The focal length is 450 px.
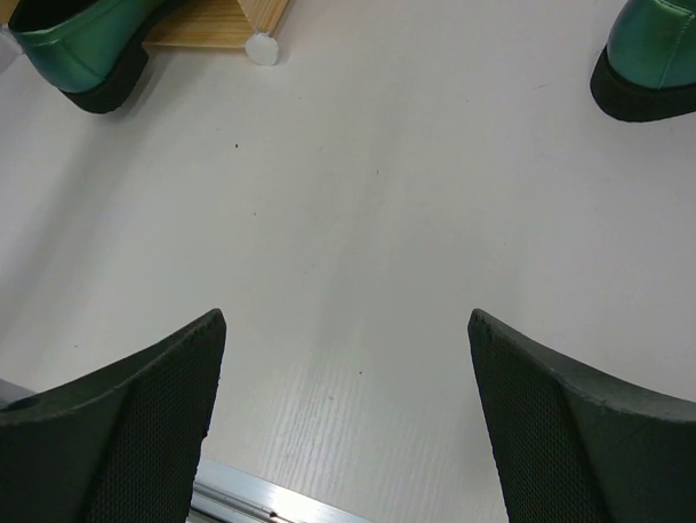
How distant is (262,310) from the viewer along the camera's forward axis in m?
0.371

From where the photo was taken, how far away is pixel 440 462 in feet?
0.969

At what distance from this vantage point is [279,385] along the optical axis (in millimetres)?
342

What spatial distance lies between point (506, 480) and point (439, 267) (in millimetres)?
243

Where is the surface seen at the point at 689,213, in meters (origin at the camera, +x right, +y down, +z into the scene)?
(0.249, -0.035, 0.321)

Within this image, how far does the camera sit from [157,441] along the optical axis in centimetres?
9.8

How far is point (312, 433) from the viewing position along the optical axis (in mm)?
322

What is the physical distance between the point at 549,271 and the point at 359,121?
0.221m

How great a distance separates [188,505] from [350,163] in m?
0.334

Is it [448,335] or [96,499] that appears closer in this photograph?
[96,499]

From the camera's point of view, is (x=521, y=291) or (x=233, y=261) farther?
(x=233, y=261)

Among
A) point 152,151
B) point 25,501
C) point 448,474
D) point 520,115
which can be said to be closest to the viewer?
point 25,501

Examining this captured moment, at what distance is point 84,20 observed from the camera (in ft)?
1.384

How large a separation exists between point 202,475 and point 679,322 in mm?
350

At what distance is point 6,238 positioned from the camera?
47.9cm

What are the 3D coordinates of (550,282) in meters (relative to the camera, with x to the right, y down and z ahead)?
(0.148, 0.015, 0.325)

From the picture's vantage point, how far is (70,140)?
1.708ft

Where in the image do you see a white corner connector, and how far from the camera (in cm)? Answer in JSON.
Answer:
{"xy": [262, 47], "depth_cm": 47.5}
